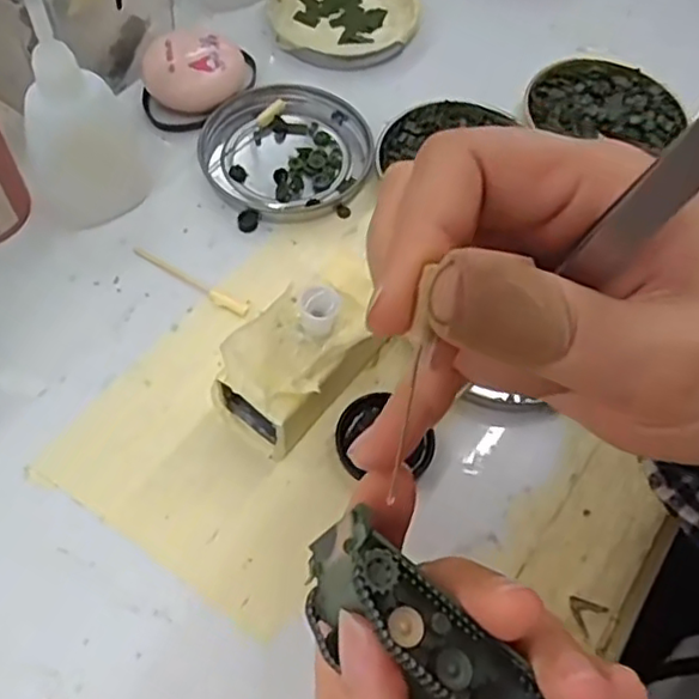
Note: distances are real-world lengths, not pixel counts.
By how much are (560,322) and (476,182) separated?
1.34 inches

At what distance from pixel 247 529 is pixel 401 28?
11.07 inches

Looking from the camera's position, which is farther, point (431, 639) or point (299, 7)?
point (299, 7)

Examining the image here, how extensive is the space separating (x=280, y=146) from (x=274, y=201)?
37 millimetres

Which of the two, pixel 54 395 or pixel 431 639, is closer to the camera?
pixel 431 639

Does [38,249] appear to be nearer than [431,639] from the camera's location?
No

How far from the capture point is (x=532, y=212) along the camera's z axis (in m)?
0.161

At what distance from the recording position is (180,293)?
0.304 m

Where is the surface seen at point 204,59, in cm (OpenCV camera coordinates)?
(-6.9, -13.8, 34.0)

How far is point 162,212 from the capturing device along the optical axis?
1.069ft

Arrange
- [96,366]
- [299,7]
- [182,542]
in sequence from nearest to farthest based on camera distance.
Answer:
[182,542]
[96,366]
[299,7]

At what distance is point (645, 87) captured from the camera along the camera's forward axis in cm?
36.9

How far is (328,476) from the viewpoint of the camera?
26.9 cm

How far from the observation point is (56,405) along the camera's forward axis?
27.7 centimetres

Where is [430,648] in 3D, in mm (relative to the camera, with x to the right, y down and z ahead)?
(17, 63, 158)

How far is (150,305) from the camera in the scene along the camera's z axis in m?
0.301

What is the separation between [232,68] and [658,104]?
0.211 metres

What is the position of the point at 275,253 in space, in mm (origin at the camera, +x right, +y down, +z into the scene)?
(-32, -42, 319)

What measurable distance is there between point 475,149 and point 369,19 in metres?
0.279

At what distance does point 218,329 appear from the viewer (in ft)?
0.971

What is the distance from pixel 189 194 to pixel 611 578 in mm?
232

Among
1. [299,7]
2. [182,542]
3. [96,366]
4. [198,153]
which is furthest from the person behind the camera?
[299,7]

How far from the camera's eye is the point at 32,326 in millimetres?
293
